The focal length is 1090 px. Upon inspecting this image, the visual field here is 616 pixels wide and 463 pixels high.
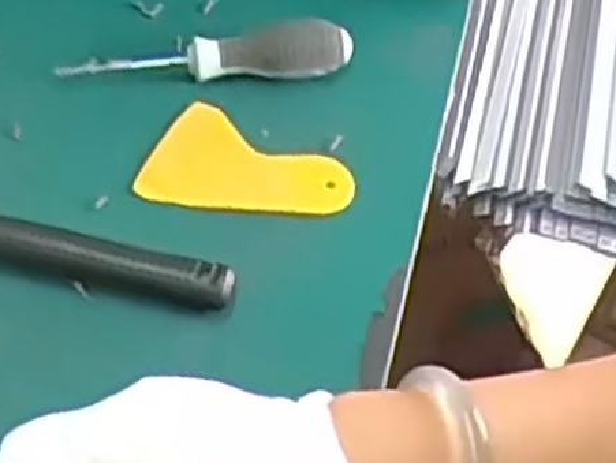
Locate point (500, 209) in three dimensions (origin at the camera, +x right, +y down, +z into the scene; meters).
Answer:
(0.136, -0.016, 0.785)

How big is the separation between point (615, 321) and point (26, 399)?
2.572 ft

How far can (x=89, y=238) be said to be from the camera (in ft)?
1.640

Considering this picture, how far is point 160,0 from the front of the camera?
24.73 inches

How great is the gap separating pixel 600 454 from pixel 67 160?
0.291 m

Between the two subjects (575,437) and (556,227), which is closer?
(575,437)

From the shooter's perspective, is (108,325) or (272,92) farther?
(272,92)

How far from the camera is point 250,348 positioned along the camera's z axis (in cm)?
50.3

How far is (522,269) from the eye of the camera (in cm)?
90.2

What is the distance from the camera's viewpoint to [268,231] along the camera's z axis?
0.531m

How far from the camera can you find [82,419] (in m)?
0.395

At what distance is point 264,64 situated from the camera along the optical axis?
59.4 centimetres

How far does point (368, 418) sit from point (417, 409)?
18 millimetres

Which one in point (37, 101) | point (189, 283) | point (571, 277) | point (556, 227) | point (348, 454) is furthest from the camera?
point (571, 277)

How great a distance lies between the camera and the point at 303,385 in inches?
19.89

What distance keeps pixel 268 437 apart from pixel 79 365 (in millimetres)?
148

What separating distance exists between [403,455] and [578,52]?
883 mm

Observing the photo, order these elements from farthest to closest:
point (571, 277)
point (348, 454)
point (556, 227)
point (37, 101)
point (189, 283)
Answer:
point (571, 277) > point (556, 227) > point (37, 101) > point (189, 283) > point (348, 454)

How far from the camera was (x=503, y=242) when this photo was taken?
89.3cm

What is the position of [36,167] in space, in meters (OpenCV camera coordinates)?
(-0.136, -0.032, 0.536)

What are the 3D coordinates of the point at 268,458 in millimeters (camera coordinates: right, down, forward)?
(-14, 78, 375)

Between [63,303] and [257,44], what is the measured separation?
0.184 metres

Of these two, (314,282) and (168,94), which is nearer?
(314,282)
